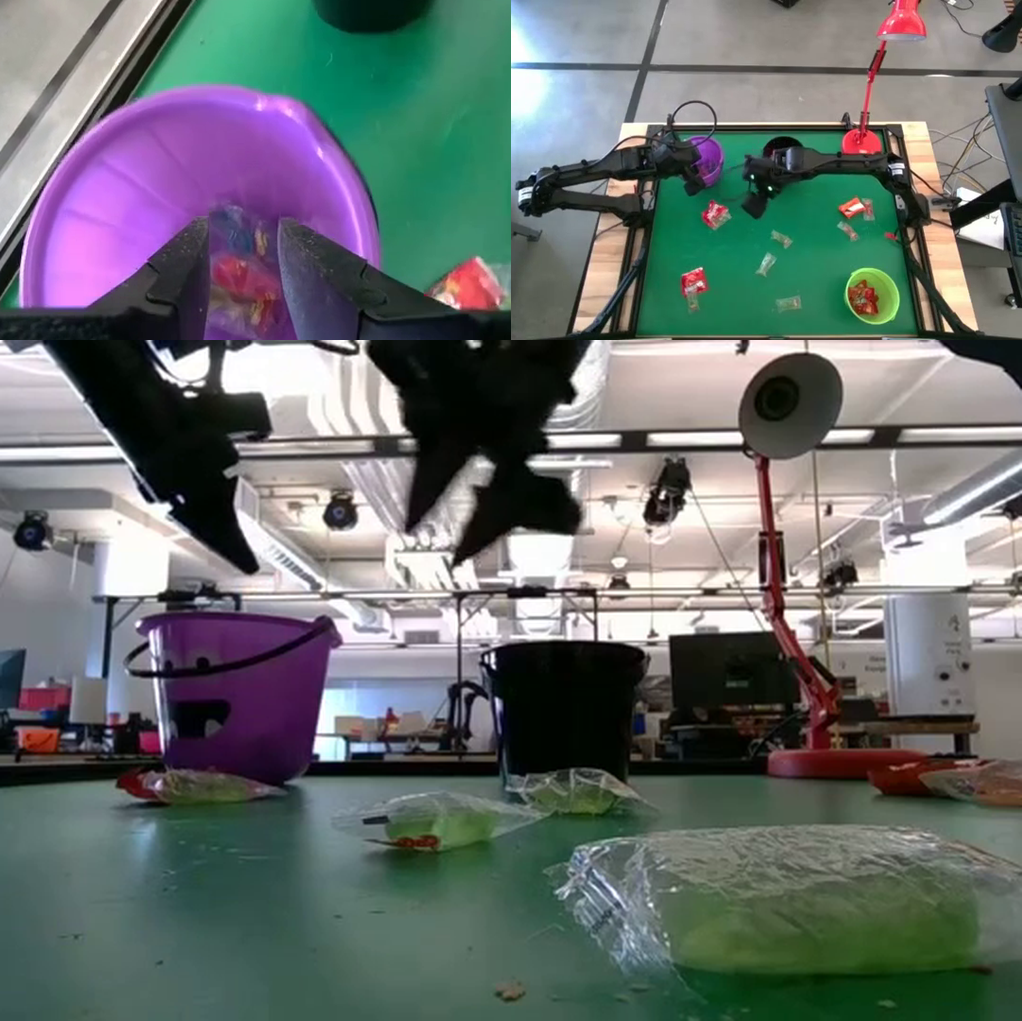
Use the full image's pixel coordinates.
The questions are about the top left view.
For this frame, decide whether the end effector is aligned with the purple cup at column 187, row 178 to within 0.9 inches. nope
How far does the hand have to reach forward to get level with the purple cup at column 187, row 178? Approx. 137 millimetres.
